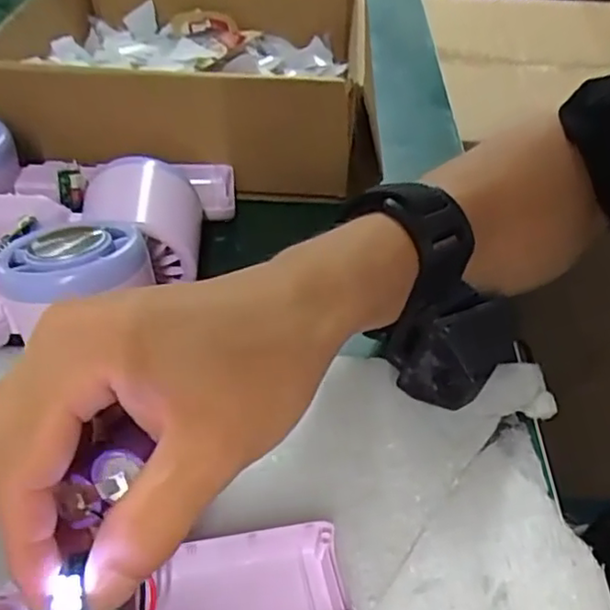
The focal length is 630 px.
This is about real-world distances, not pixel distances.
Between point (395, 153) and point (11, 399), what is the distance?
1.063 feet

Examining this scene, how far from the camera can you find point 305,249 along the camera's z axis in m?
0.240

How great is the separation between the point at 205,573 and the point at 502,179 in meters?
0.211

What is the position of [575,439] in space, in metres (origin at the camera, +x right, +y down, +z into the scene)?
(0.384, 0.191, 0.861)

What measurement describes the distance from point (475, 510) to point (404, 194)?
0.126 metres

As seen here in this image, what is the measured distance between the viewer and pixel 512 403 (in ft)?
0.904

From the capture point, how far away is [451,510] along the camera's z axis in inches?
9.08

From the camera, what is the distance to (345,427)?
26.1 centimetres

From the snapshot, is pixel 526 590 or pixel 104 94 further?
pixel 104 94

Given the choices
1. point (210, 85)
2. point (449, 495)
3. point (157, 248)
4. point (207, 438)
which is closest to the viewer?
point (207, 438)

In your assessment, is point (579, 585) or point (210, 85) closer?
point (579, 585)

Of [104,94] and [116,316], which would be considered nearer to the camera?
[116,316]

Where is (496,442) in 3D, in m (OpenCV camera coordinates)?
(0.081, 0.058, 0.257)

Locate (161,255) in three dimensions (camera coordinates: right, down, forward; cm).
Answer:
(-6.5, -2.2, 29.6)

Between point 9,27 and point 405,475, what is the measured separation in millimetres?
349

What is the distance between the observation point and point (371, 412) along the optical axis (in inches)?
10.55

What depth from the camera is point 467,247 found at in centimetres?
26.3

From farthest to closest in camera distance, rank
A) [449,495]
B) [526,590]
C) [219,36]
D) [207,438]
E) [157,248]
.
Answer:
[219,36] > [157,248] > [449,495] > [526,590] > [207,438]

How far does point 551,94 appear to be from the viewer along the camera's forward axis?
788 millimetres

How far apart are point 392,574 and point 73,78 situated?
0.289m

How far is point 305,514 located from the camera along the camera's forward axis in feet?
0.757

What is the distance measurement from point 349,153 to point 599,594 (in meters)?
0.260

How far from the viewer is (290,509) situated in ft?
0.756
